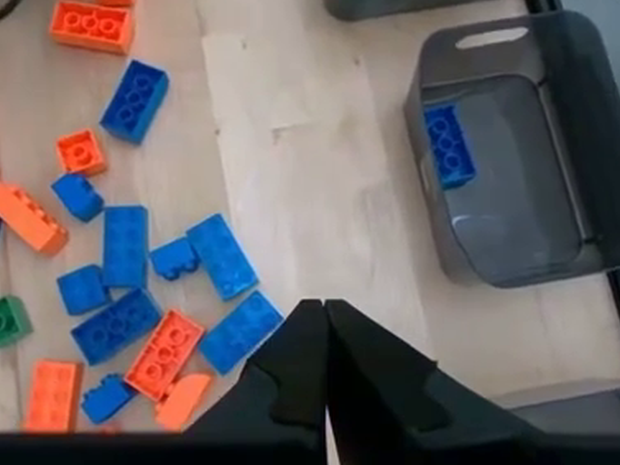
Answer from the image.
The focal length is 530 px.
Could you estimate how far the point at (30,408) is from the camera (cm)?
39.0 cm
How far off is the point at (0,142) from whoever took this picture (cm)?
44.0 cm
Checking: how far is the point at (303,321) from the point at (285,84) (cm)?
40.8 cm
In this image, which is closer: the point at (71,197) or the point at (303,321)?
the point at (303,321)
